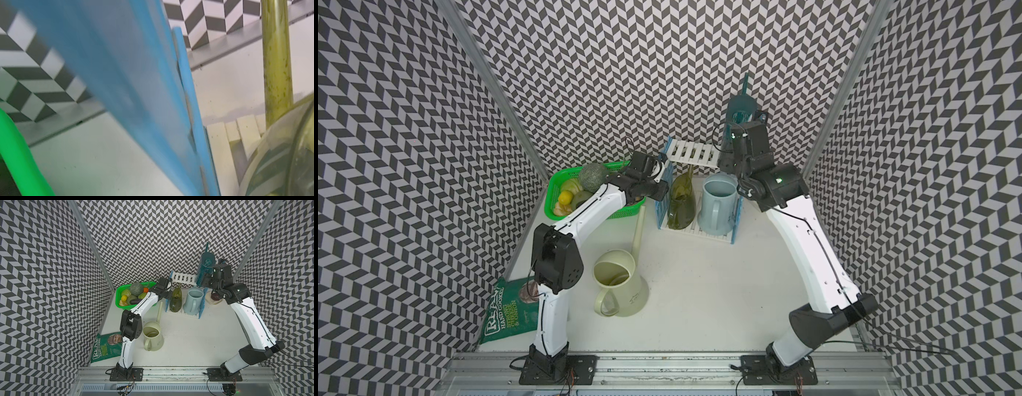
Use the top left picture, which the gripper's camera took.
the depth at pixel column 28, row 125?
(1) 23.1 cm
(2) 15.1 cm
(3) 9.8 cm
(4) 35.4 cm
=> (4) 35.4 cm
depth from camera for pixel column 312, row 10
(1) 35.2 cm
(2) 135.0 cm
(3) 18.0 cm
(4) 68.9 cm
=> (1) 35.2 cm
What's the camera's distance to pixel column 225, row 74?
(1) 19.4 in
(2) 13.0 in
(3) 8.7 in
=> (2) 13.0 in
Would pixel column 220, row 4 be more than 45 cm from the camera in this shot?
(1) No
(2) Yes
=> (1) No
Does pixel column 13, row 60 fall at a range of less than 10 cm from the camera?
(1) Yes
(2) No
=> (2) No
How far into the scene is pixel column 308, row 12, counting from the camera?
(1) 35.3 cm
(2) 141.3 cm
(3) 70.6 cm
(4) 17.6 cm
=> (1) 35.3 cm
